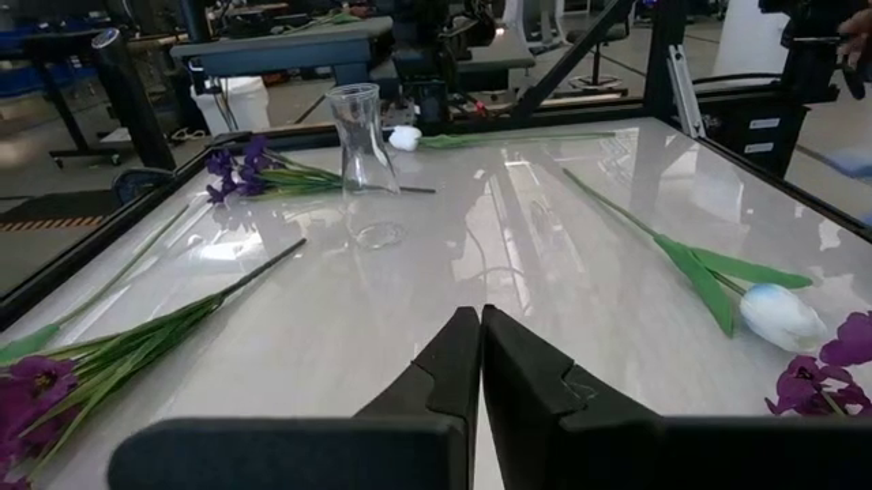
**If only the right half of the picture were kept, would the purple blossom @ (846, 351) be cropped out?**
no

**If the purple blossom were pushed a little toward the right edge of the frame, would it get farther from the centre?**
yes

